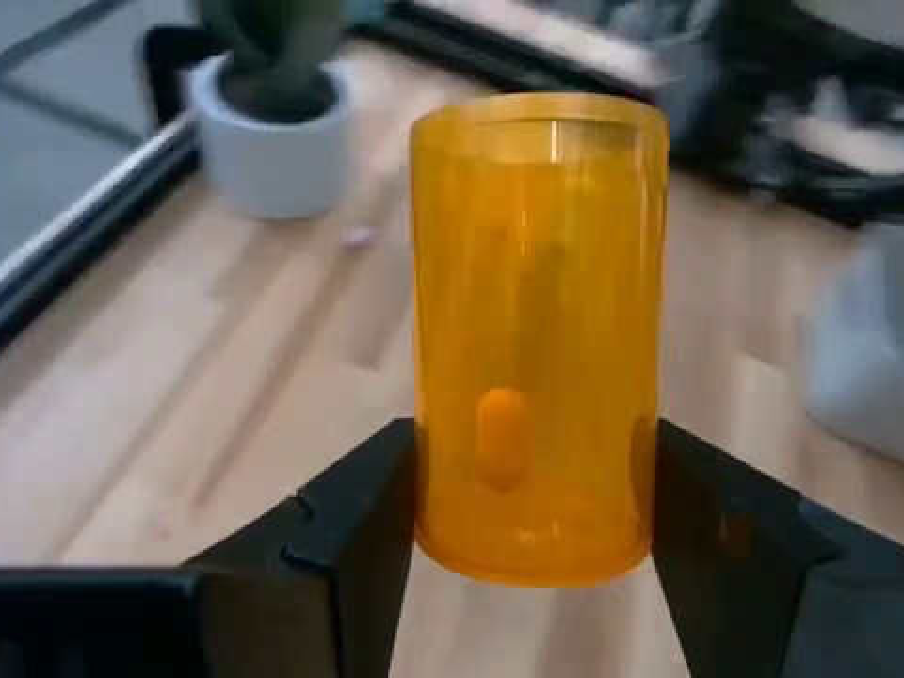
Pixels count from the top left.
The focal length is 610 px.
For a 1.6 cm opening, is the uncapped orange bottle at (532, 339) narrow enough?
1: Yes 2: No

2: No

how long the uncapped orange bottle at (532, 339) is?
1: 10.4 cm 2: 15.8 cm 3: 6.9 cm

3: 6.9 cm

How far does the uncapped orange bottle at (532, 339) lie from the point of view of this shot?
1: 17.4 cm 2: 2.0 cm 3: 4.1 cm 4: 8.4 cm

4: 8.4 cm

